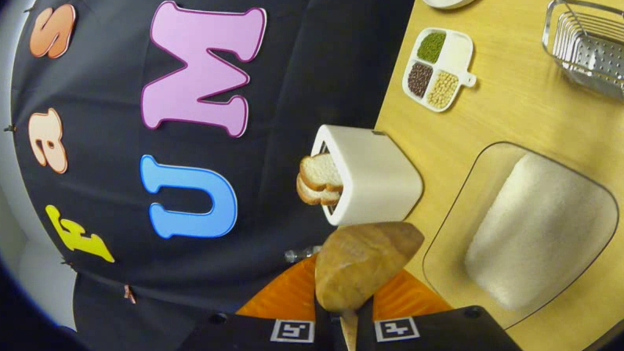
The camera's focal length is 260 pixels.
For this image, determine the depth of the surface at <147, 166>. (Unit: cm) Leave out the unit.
63.4
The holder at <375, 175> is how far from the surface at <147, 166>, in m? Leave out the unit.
0.640
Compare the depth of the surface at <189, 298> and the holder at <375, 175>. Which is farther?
surface at <189, 298>
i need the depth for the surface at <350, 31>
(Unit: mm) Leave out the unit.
547
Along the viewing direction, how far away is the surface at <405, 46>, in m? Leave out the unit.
0.460
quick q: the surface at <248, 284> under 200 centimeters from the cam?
yep
